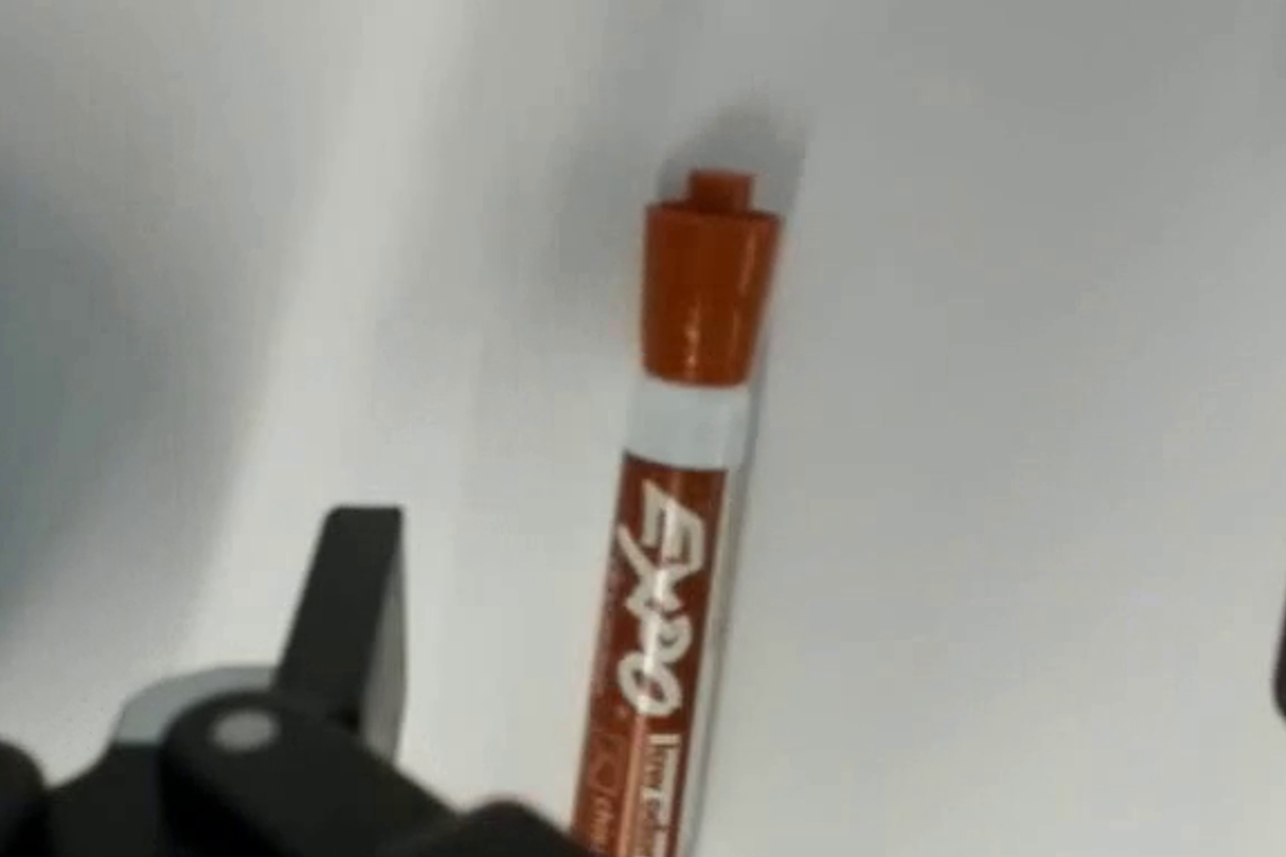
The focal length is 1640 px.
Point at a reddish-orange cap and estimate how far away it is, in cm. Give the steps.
Location: (712, 236)
Opposite edges: (701, 383), (717, 171)
Size in the image = √((717 − 701)² + (383 − 171)²) = 213 px
Actual size ≈ 3.0 cm
Distance = focal length × actual size / size in the image = 1640 × 3.0 / 213 = 23.1 cm
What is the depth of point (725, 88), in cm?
23.8
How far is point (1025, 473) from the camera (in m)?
0.262
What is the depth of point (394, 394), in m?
0.240
